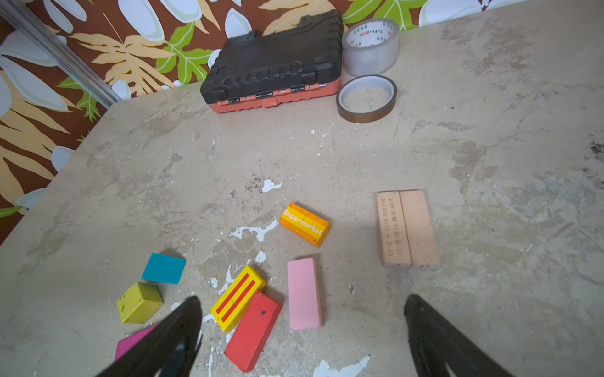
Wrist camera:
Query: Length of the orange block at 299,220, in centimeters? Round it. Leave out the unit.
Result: 6
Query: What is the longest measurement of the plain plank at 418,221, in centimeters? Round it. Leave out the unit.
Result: 7
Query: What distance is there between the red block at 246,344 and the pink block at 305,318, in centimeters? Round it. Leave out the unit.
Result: 6
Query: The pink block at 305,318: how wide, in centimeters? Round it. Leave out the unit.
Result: 3
